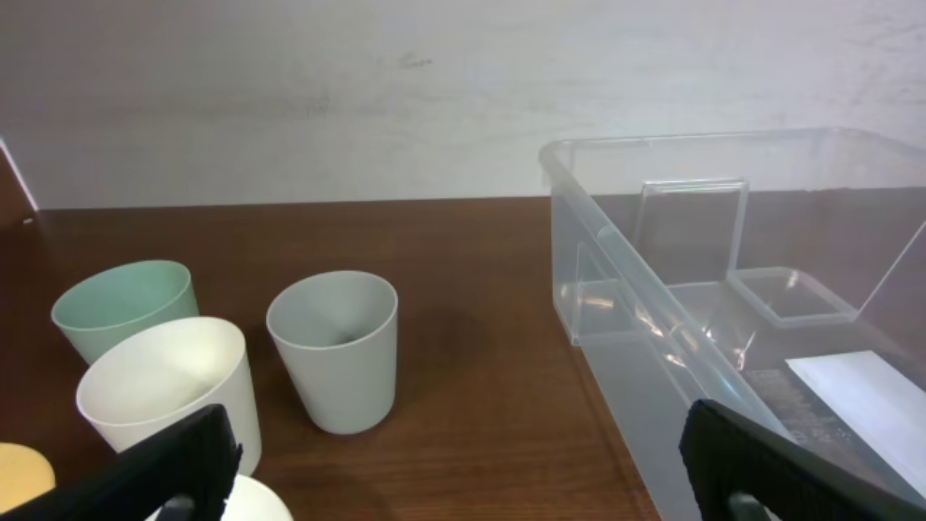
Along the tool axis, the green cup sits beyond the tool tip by 0.214 meters.
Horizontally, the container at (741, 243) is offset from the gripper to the right.
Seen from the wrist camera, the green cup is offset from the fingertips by 0.234 meters to the left.
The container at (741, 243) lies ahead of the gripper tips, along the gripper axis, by 0.314 meters.
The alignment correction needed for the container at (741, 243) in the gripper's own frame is 0.249 meters to the right and 0.098 meters down.
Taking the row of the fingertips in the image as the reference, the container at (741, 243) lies above it.
